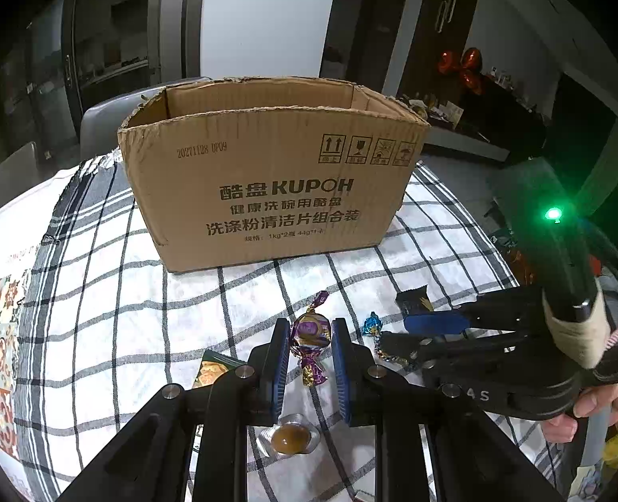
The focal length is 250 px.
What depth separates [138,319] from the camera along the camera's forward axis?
18.4 cm

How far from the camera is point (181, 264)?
0.208 m

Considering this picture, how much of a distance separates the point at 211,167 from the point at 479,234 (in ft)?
1.264

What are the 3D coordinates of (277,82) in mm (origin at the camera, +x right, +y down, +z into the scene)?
(-35, -189, 227)

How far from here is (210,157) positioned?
0.141 meters

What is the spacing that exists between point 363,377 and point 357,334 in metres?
0.139

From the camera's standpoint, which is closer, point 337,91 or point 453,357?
point 453,357

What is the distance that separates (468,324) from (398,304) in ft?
0.299

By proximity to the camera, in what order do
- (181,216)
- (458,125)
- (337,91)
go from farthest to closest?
(458,125) > (337,91) > (181,216)

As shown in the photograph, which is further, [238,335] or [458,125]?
[458,125]

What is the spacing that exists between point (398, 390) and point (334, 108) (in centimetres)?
15.6

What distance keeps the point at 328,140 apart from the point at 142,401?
0.249m

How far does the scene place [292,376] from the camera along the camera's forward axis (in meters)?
0.178

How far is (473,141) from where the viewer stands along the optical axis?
81.58 inches

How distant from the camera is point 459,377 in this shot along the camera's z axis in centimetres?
8.5

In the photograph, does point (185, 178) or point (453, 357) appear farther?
point (185, 178)

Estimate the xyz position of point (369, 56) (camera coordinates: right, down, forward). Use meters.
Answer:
(0.685, -2.265, 2.124)

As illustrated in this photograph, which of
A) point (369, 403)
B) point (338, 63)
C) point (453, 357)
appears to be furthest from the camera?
point (338, 63)

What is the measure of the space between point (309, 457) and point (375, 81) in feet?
9.798

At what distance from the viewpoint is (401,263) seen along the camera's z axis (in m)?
0.268

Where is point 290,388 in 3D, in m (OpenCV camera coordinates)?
(-0.014, 0.108, 0.171)

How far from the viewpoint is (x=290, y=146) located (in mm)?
151

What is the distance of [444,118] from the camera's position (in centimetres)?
188.3
